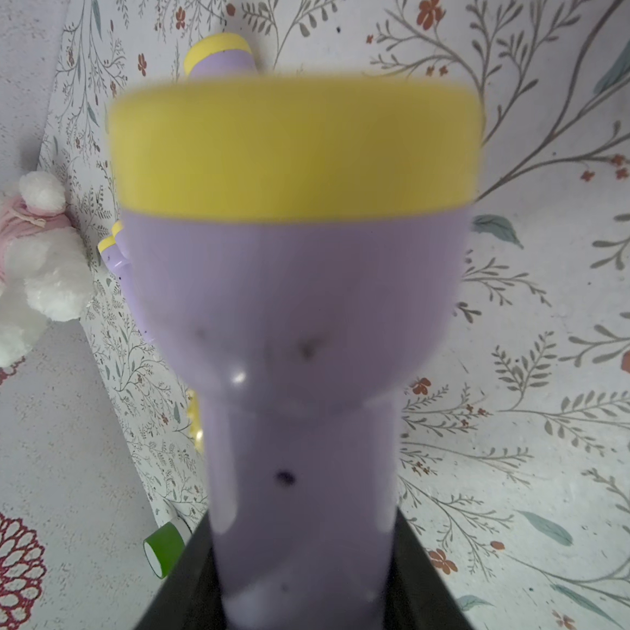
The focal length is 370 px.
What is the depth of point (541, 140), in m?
0.156
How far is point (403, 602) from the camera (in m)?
0.069
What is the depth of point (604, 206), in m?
0.148
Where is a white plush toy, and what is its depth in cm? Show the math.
Location: (33, 286)
Opposite edges: (13, 363), (44, 172)
Size in pixels = √((44 − 13)² + (363 − 172)²) = 193 px
Physical size ≈ 25.1 cm
Depth = focal length × physical size ÷ size in pixels = 370 × 25.1 ÷ 193 = 48.1 cm
